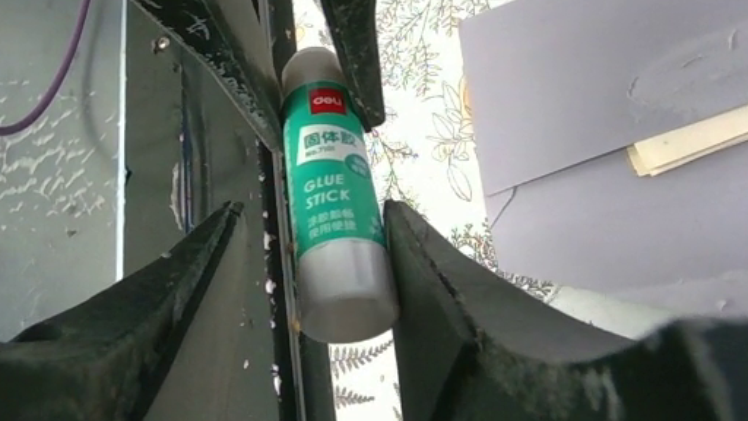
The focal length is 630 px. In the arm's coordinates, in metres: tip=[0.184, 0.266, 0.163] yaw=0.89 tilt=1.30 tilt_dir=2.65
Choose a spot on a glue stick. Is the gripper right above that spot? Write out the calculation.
Glue stick: at (348, 294)
Spot straight below the gripper: (313, 214)
Offset right in the picture ≈ 0.020 m
Offset up in the picture ≈ -0.021 m
Picture right, in the arm's axes = (cos(yaw), sin(yaw)) = (cos(0.89), sin(0.89)) = (0.629, 0.777)
Picture up, in the arm's axes = (-sin(yaw), cos(yaw)) = (-0.777, 0.629)
Move = offset right × picture right + offset up × picture up = 0.020 × (0.629, 0.777) + (-0.021) × (-0.777, 0.629) = (0.029, 0.002) m
Target = tip + move = (0.184, 0.266) + (0.029, 0.002) = (0.213, 0.268) m
Length of the move = √(0.029² + 0.002²) = 0.029 m
Lined up (within 0.02 m)? 0.029 ≥ 0.02, so no
